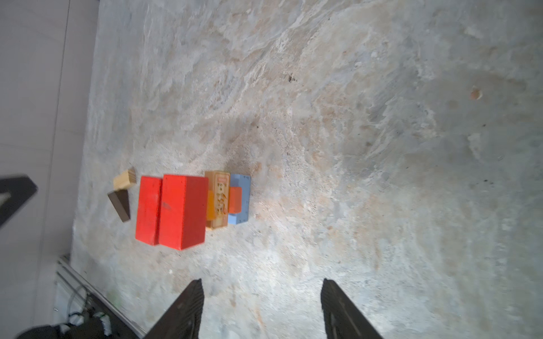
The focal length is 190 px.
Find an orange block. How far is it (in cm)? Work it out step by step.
Pixel: (234, 199)
Edge pixels: (234, 213), (235, 187)
Size in the image = sqrt((235 - 234)^2 + (213 - 187)^2) = 26 px
True size: about 2.9 cm
Depth = focal length * true size / size in the image = 190 * 2.9 / 26 = 21.2 cm
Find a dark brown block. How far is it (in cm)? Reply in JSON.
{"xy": [117, 195], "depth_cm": 39.6}
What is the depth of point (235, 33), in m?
0.291
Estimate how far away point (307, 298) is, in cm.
22.4
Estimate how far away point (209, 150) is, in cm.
30.7
